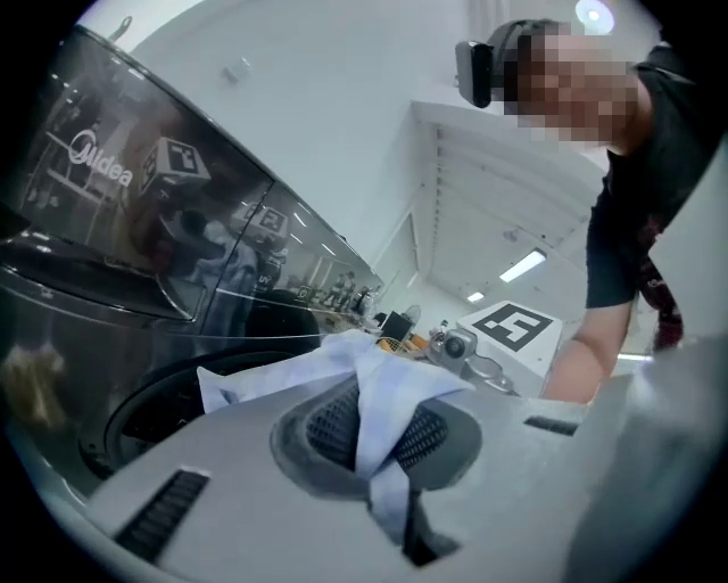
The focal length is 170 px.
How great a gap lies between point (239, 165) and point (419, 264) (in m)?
4.779

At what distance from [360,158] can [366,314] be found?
45.13 inches

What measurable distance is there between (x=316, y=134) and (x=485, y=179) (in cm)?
184.3

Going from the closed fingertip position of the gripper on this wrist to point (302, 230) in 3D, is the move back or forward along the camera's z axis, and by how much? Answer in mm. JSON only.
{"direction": "forward", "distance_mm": 30}

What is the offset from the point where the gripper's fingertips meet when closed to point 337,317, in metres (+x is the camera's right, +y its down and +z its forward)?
(-0.056, -0.003, 0.168)

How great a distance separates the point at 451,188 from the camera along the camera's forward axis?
2.009 meters

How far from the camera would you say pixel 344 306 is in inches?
11.05

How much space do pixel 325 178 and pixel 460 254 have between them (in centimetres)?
332.5

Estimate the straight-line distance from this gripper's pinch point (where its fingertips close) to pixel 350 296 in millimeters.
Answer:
182

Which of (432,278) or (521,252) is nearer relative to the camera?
(521,252)

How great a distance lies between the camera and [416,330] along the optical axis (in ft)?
14.885

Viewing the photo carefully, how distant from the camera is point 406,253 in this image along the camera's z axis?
11.349 ft

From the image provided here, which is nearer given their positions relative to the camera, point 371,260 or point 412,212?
point 371,260

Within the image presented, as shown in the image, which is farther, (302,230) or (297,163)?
(297,163)

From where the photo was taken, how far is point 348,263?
0.752 ft

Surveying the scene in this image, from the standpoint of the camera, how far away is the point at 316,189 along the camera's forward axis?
2.989ft

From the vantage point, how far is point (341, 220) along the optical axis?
123.4cm

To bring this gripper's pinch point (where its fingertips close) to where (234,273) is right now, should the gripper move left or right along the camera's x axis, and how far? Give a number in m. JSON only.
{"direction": "left", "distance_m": 0.103}

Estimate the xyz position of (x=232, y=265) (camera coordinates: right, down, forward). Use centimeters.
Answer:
(-9.4, -1.5, 10.2)

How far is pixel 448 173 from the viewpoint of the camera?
181.0 centimetres

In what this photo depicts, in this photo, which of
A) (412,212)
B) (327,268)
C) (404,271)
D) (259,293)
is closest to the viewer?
(259,293)

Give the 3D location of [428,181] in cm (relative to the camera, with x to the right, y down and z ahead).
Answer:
(79.9, -135.8, 194.4)

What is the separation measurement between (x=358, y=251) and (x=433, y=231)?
7.392 ft

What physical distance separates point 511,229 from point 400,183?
164.7 cm

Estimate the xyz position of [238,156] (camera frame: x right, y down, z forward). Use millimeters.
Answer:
(-74, -75, 71)

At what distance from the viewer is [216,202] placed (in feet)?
0.245

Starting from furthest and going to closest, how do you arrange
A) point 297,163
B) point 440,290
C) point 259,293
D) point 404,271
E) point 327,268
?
point 440,290, point 404,271, point 297,163, point 327,268, point 259,293
